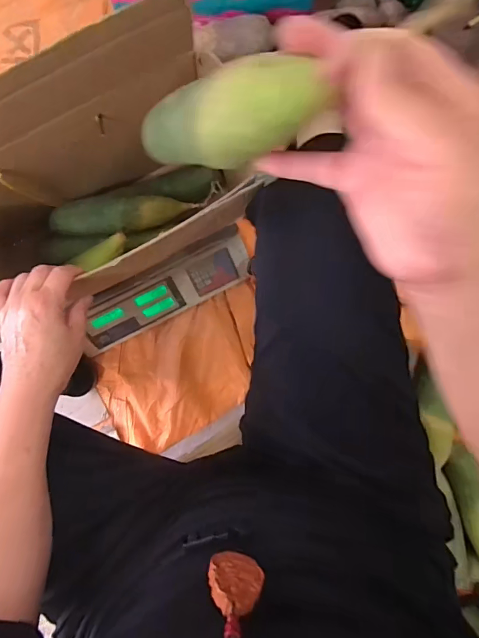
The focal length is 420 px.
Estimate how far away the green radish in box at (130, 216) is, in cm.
59.7
